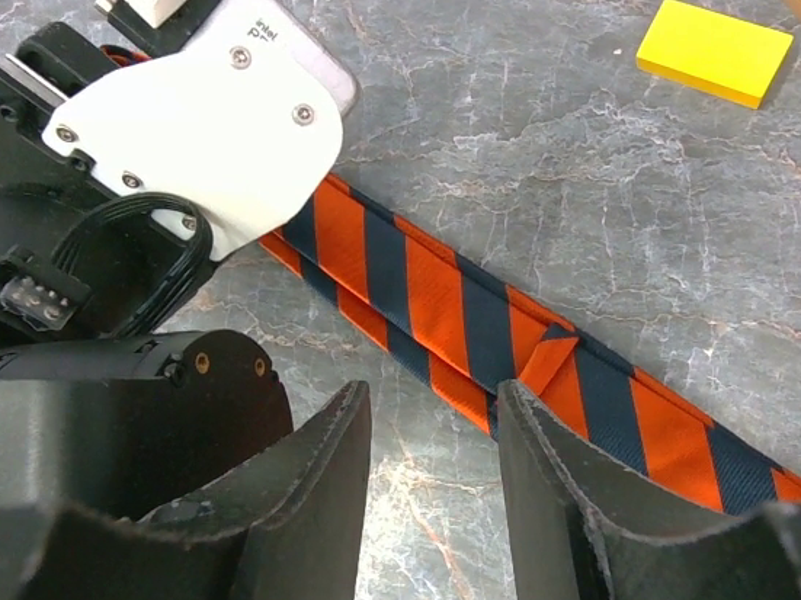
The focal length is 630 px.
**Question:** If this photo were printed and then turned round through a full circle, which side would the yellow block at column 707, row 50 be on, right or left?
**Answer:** right

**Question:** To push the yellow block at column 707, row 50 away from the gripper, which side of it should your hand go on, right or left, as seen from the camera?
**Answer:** left

